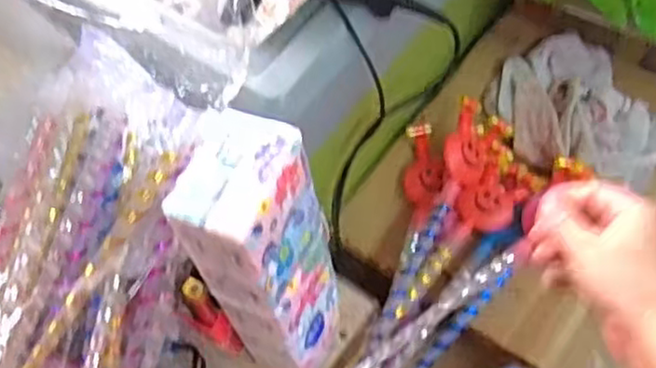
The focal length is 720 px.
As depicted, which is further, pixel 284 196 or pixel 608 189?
pixel 608 189

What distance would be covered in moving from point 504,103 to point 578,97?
81 millimetres

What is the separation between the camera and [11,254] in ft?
1.729

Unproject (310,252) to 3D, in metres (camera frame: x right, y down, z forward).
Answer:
(-0.012, 0.046, 0.484)

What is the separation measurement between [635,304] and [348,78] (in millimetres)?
313

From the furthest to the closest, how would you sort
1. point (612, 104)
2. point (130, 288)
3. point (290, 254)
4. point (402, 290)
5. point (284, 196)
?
point (612, 104)
point (402, 290)
point (130, 288)
point (290, 254)
point (284, 196)

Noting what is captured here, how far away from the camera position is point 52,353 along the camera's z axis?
52.7cm

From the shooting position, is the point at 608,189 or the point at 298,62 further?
the point at 298,62

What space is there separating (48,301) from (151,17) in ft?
0.861

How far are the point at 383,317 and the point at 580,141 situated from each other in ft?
0.923

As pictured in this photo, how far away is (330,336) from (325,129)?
0.179 m

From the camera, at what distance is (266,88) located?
0.574 m

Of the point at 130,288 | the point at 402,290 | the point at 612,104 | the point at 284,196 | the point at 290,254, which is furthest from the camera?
the point at 612,104

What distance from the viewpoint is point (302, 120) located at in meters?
0.604

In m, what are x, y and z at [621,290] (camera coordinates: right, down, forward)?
(0.168, 0.061, 0.410)

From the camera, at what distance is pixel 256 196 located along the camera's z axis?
0.390 meters

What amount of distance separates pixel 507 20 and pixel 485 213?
1.001 ft

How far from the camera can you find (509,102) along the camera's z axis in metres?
0.791

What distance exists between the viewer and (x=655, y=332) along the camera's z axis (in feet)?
1.272

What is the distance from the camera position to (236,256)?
0.404m

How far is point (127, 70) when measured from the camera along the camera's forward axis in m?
0.569

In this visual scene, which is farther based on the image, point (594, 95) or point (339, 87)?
point (594, 95)

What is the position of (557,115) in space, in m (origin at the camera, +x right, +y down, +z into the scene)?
(0.244, -0.072, 0.757)
